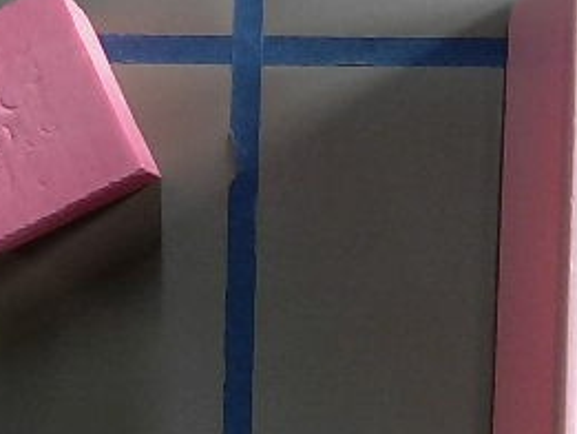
### What distance separates the surface at <571, 169> from the surface at <213, 379>? Roughly is fine. Say it as you would aloud.
fifteen centimetres

### Estimate the distance that separates the surface at <171, 262> and the surface at <142, 393>. Roughly is fine. Say it as you would aloud.
five centimetres

### For this image, is the camera closer to the surface at <23, 83> or not, when compared with the surface at <571, 169>? Answer yes or no.
no

### Find the depth of the surface at <109, 249>. Roughly is fine. Say it as you would aloud.
thirty-five centimetres

### Judging from the image, how far is the surface at <23, 83> from the surface at <246, 193>? Roughly is fine. Say it as you would aloud.
nine centimetres

